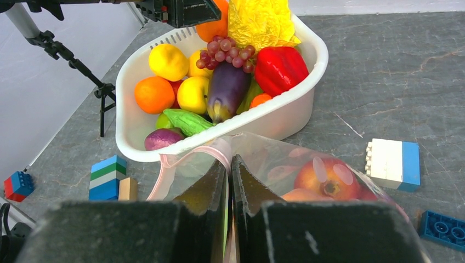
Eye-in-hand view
With pixel columns counted from the left edge, is the centre column minus the orange located at (154, 93)'s column negative or positive?
Answer:
positive
If the orange located at (154, 93) were moved halfway toward the eggplant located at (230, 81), would it then be left of the eggplant in the camera's view?
Answer:
yes
When the reddish fruit located at (175, 84) and the red pepper located at (281, 70) are slid together sideways, which edge of the reddish fruit located at (175, 84) makes contact, left or right?
Answer:
right
Which is horizontally closer to the right edge of the image, the reddish fruit located at (175, 84) or the red pepper located at (281, 70)?
Answer:
the red pepper
